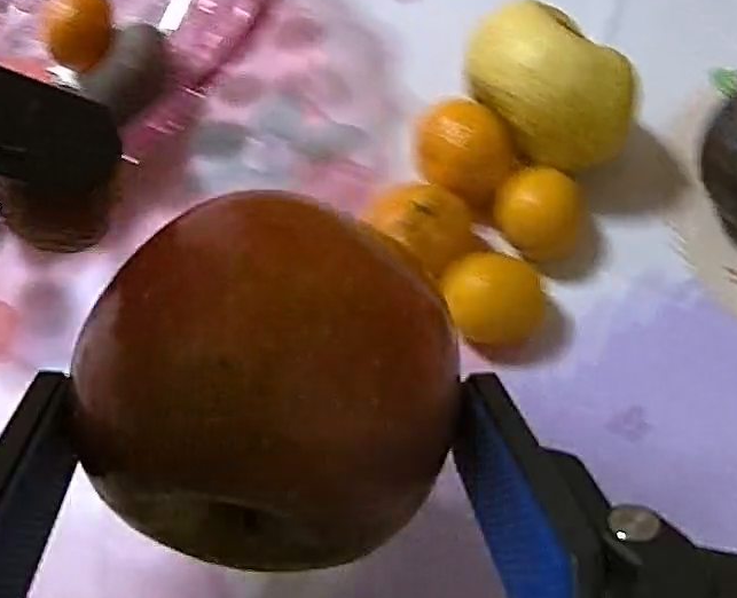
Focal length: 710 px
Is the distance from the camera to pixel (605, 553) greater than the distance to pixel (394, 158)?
No
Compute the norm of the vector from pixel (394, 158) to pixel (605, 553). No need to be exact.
24 centimeters
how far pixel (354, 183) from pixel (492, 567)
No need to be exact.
17 centimeters
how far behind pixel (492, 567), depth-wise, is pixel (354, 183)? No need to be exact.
8 centimeters
